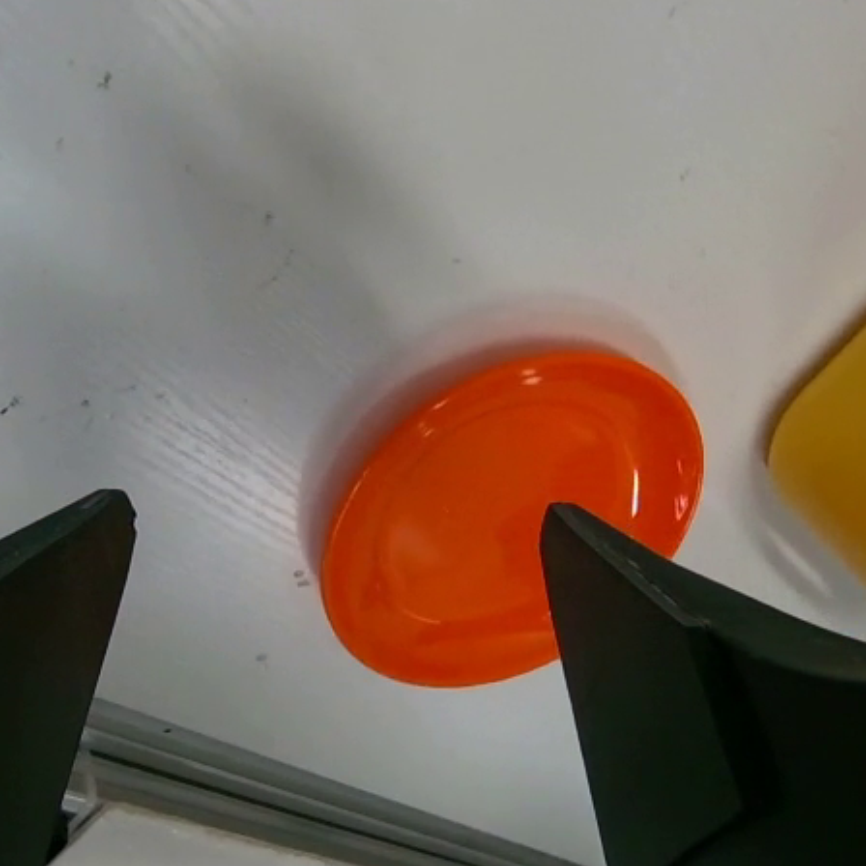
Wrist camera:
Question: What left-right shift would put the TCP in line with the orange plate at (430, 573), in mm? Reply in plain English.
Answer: The left/right displacement of the orange plate at (430, 573) relative to the tool tip is 31mm right.

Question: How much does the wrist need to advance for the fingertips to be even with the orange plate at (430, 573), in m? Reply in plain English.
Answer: Ignoring sideways offset, the orange plate at (430, 573) is ahead of the fingertips along the approach axis by 0.057m.

